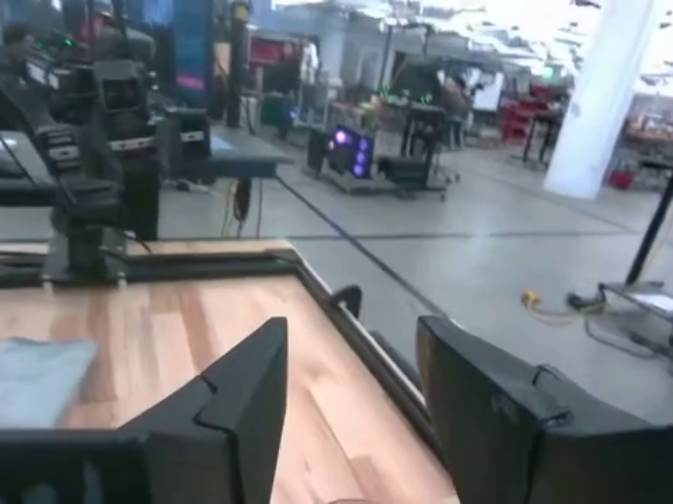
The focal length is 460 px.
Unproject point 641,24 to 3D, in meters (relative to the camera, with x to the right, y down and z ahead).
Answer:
(2.961, -2.218, 4.597)

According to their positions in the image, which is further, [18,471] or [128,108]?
[128,108]

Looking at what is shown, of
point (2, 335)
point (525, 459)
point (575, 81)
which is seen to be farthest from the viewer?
point (575, 81)

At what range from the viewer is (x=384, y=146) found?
5.061 m

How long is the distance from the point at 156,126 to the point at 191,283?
1.085 feet

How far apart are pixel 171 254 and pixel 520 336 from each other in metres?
2.298

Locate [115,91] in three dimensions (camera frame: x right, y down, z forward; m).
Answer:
(-0.248, -0.180, 0.496)

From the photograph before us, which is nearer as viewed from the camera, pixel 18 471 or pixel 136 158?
pixel 18 471

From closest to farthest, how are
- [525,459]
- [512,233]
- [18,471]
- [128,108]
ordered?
1. [18,471]
2. [525,459]
3. [128,108]
4. [512,233]

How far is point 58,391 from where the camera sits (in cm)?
46.6

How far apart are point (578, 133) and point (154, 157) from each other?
546.3cm

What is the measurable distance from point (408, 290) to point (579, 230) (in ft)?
8.798

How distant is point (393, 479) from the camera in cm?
45.9

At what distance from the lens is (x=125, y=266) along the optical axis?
0.741 metres

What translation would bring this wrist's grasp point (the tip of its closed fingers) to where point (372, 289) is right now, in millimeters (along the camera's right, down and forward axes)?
(221, 218, 2818)

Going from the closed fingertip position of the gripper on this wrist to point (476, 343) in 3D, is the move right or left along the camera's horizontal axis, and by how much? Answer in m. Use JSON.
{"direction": "right", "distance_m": 0.023}

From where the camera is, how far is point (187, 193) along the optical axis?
3.961m

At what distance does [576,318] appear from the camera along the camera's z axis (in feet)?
9.720

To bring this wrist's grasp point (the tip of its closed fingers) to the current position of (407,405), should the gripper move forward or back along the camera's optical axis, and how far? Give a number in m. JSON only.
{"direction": "forward", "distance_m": 0.445}

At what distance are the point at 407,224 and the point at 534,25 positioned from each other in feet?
10.061

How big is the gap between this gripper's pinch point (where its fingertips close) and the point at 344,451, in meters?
0.421

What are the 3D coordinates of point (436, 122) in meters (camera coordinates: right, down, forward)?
(1.068, -1.388, 4.955)

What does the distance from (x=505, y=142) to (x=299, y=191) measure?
278.8 cm

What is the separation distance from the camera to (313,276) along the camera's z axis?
33.12 inches

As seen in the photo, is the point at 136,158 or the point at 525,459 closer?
the point at 525,459

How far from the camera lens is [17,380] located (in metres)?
0.474

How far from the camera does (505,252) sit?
3929 millimetres
